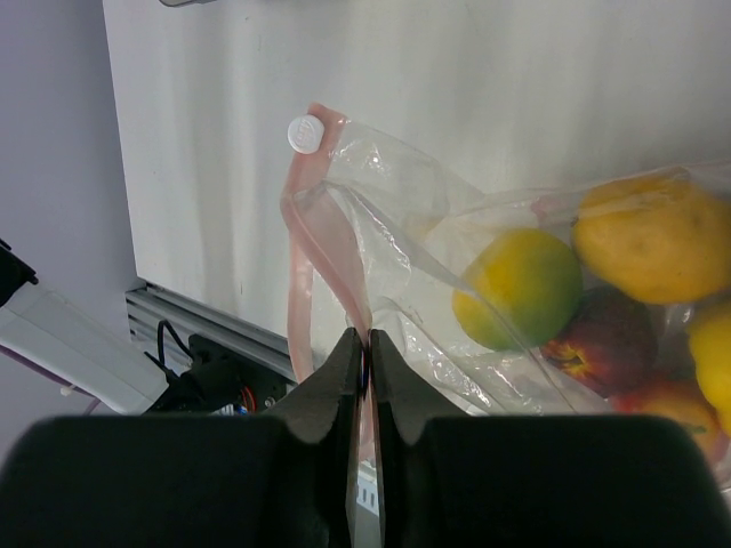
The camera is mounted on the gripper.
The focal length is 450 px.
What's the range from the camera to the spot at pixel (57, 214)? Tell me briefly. The range from the camera to the spot at pixel (57, 214) is 67.0cm.
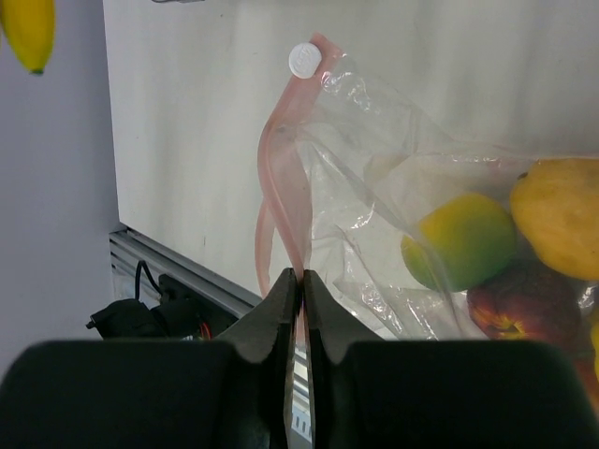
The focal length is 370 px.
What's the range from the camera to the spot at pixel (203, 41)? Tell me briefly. The range from the camera to the spot at pixel (203, 41) is 46.2cm.
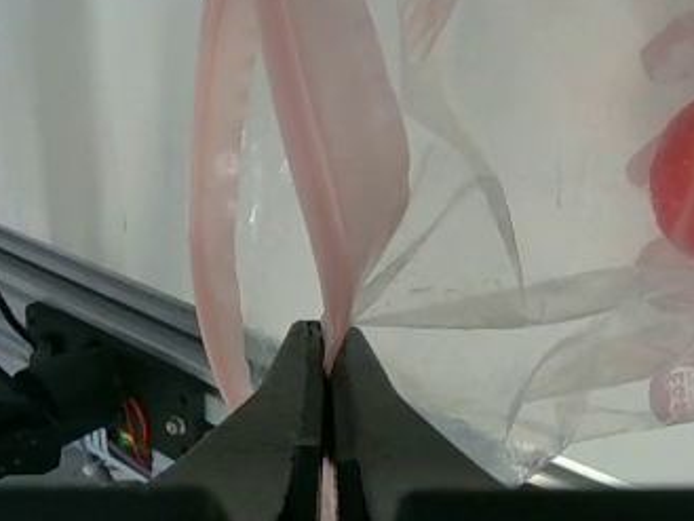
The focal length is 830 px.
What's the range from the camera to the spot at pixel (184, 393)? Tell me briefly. The range from the camera to the spot at pixel (184, 393) is 56.3cm.
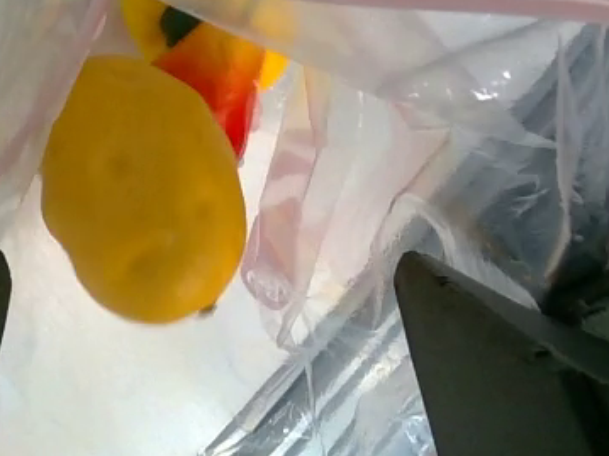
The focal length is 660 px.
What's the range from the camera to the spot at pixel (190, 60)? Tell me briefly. The range from the camera to the spot at pixel (190, 60) is 27.3cm.
